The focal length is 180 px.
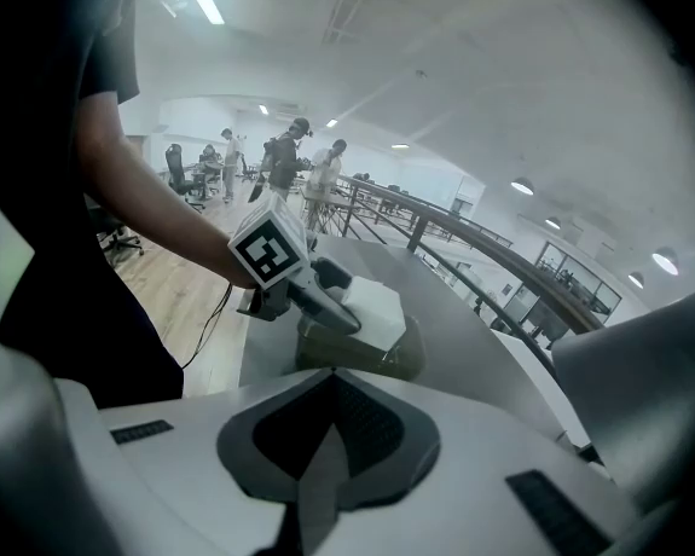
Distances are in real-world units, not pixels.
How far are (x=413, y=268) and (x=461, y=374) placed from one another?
0.570 m

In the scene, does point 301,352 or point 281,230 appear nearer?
point 281,230

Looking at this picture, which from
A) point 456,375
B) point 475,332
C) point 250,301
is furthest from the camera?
point 475,332

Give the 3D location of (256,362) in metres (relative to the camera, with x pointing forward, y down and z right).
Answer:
(0.292, 0.153, -0.163)

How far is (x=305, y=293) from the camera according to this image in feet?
0.672

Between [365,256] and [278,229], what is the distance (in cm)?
68.9

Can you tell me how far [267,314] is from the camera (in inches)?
9.79

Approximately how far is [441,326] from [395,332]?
1.293 feet

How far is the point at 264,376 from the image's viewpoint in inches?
10.81

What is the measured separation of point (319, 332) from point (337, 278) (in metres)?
0.098

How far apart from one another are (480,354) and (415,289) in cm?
33.1

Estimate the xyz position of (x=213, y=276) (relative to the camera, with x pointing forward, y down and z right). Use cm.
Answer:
(151.5, -2.5, -128.9)

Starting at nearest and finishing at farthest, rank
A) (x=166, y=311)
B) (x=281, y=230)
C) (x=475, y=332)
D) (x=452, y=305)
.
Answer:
(x=281, y=230) < (x=475, y=332) < (x=452, y=305) < (x=166, y=311)

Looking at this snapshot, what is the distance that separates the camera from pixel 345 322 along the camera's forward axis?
0.224m

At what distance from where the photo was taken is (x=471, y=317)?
2.137 feet

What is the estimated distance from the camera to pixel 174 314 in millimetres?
1050

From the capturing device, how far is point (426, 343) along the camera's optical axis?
1.514ft

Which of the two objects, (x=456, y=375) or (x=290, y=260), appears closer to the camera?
(x=290, y=260)

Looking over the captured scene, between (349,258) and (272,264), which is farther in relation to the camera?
(349,258)

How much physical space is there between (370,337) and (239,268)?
21.2 centimetres

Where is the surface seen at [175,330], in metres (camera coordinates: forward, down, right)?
(0.959, 0.366, -1.207)

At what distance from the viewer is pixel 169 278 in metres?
1.305

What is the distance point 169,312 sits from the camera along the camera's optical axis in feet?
3.434
